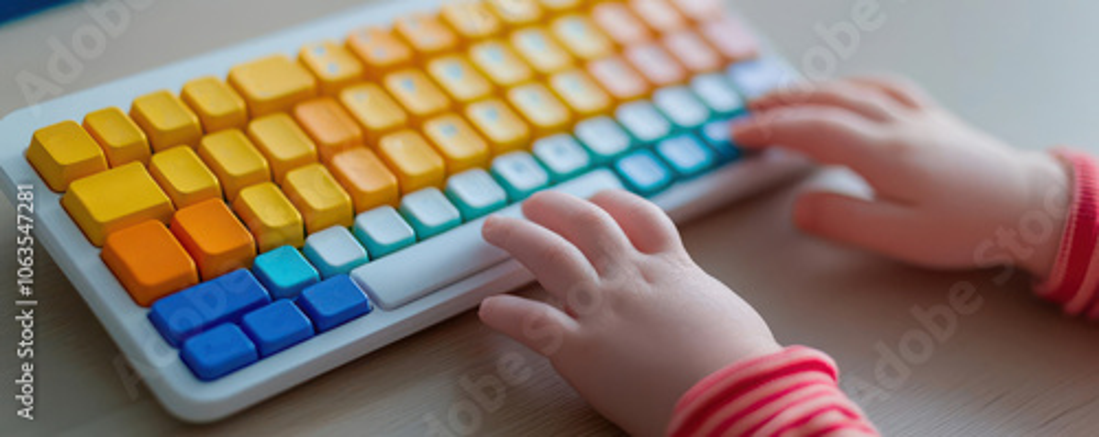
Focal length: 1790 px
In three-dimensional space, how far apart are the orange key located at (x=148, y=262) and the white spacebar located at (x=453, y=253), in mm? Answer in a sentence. The distance separating the orange key located at (x=148, y=262) and the white spacebar located at (x=453, y=253) is roughly 88 millimetres.
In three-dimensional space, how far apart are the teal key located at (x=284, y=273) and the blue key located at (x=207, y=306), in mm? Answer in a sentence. The distance separating the teal key located at (x=284, y=273) and the blue key located at (x=207, y=306) is roughly 25 millimetres.
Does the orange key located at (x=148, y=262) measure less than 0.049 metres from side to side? Yes.
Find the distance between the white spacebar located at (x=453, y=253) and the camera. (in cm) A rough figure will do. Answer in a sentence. From the viewpoint of this photo, the white spacebar located at (x=453, y=253) is 52 centimetres away.
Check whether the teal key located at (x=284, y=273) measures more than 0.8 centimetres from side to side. Yes.
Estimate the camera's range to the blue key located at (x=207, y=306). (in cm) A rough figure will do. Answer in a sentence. From the viewpoint of this photo, the blue key located at (x=207, y=306) is 48 centimetres away.
